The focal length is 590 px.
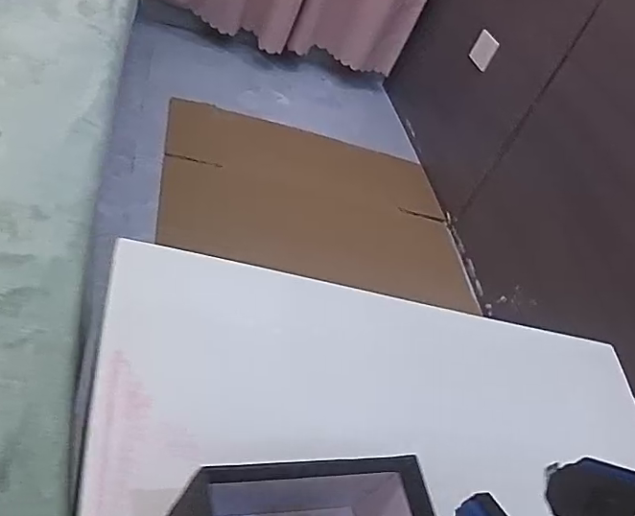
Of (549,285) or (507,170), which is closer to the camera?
(549,285)

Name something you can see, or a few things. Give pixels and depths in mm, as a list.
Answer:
- white table (317, 366): 351 mm

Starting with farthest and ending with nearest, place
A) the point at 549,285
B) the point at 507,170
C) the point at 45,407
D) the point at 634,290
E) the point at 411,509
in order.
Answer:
the point at 507,170 > the point at 549,285 > the point at 634,290 > the point at 45,407 > the point at 411,509

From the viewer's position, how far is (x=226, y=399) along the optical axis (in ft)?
1.009

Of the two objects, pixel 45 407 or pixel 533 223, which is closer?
pixel 45 407

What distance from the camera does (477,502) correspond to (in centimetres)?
10.4

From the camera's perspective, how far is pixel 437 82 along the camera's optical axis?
159.1cm

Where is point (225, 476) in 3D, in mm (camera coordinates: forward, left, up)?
(216, 34, -85)

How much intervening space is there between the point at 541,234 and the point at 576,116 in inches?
9.76

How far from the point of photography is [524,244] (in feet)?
3.842

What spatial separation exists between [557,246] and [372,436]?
87.1 cm

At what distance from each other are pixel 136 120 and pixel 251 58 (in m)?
0.561

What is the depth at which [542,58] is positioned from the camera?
3.906 ft

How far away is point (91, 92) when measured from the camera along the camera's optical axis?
48.4 cm

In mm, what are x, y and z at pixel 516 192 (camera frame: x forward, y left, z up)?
(1219, -430, 147)

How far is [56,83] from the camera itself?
1.530ft

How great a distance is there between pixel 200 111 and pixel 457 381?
3.740 feet

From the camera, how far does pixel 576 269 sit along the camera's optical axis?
1.020 metres
